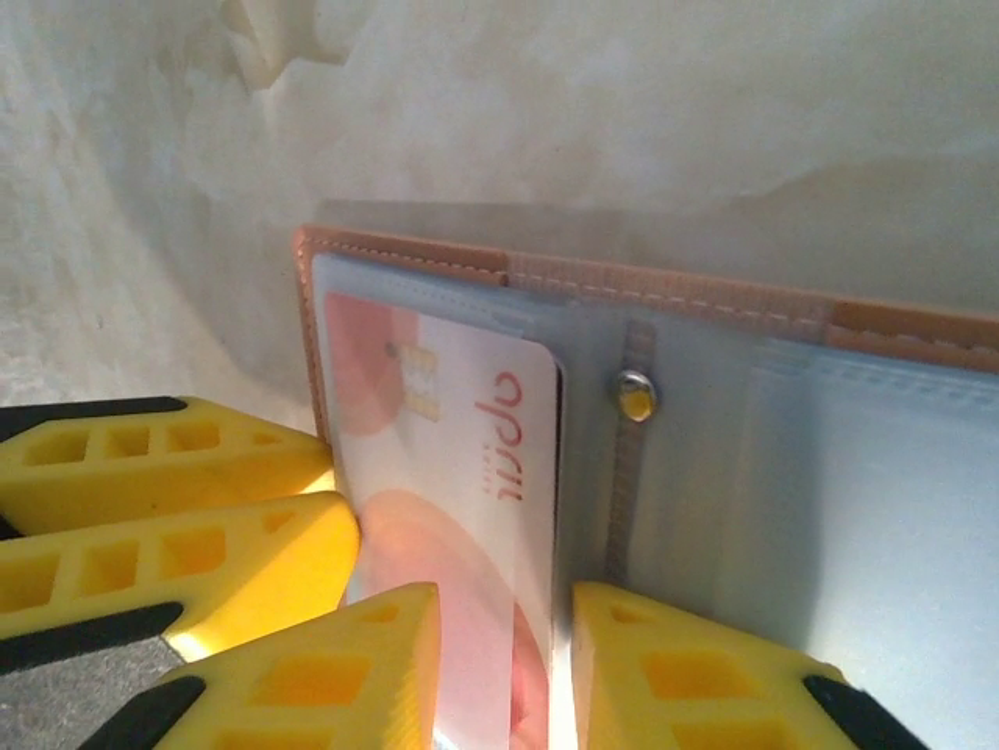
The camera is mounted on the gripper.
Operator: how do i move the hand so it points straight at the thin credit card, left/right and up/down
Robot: left by 0.9 centimetres, up by 2.7 centimetres
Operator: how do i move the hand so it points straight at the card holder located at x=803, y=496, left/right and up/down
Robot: right by 3.5 centimetres, up by 2.9 centimetres
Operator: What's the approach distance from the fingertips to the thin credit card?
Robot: 1.6 centimetres
